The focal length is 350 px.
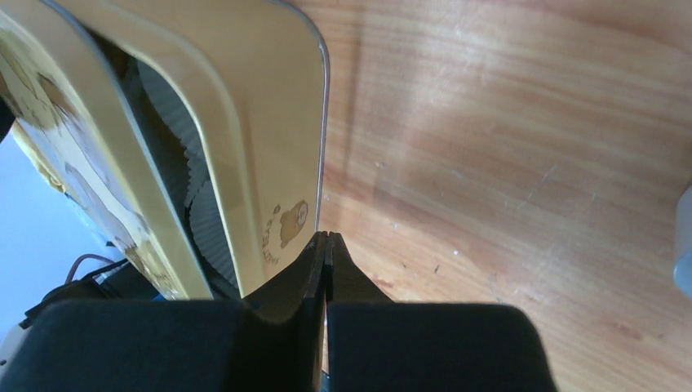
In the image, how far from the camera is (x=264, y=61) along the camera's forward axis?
0.347 ft

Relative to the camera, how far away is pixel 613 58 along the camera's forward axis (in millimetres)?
83

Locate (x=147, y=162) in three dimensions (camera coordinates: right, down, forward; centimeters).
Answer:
(-6.1, -1.0, 11.0)

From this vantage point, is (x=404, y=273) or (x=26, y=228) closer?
(x=404, y=273)

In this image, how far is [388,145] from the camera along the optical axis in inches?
5.48

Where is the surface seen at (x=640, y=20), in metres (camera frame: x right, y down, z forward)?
(0.066, -0.038, 0.077)

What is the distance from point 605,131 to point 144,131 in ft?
0.426

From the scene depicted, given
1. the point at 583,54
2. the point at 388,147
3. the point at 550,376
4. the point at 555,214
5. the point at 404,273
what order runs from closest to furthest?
the point at 550,376, the point at 583,54, the point at 555,214, the point at 388,147, the point at 404,273

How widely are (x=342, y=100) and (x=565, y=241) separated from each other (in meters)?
0.095

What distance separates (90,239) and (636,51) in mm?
902

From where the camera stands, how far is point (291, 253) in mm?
171

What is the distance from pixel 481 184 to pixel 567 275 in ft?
0.149

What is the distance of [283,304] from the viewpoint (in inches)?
2.96

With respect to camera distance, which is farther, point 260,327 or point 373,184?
point 373,184

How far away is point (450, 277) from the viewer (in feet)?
0.535

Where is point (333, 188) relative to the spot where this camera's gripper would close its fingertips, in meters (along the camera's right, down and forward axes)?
(0.001, -0.022, 0.027)

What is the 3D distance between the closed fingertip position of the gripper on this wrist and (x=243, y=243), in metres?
0.035

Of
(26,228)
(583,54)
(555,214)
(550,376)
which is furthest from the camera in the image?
(26,228)

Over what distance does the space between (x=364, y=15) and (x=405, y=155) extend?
52 mm

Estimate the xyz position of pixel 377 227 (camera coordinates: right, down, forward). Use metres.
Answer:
(0.017, 0.016, 0.173)

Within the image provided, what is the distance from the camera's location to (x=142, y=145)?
105mm

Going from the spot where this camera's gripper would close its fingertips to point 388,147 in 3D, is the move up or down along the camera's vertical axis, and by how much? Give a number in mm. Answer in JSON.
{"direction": "up", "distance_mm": 38}

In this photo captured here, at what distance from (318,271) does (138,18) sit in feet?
0.281

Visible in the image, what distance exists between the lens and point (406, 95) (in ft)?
0.398

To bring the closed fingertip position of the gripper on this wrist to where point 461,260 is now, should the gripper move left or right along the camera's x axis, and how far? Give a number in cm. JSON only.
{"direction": "right", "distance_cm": 5.8}

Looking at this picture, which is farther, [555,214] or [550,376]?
[555,214]

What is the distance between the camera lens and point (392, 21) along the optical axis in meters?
0.110
